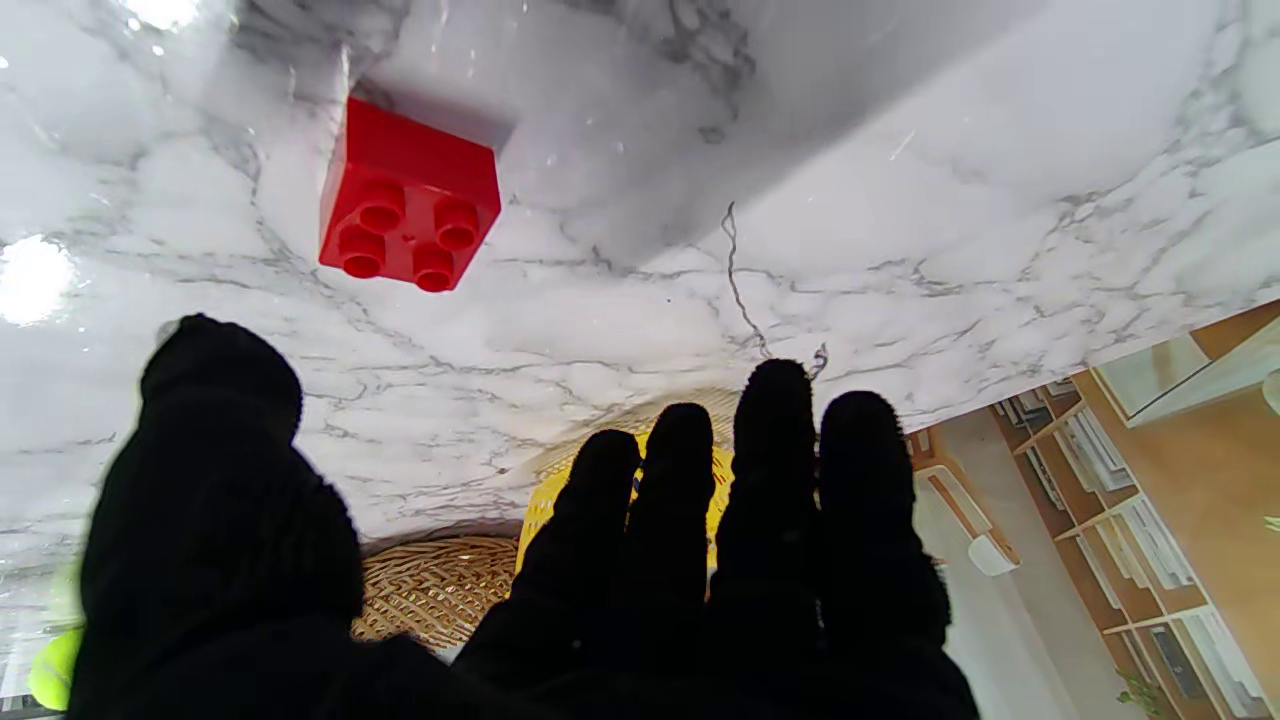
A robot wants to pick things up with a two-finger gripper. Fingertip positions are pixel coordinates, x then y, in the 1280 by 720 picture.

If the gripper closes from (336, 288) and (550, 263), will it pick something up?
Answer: No

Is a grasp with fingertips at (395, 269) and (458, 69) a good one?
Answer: Yes

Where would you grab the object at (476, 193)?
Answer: [[269, 142], [513, 212]]

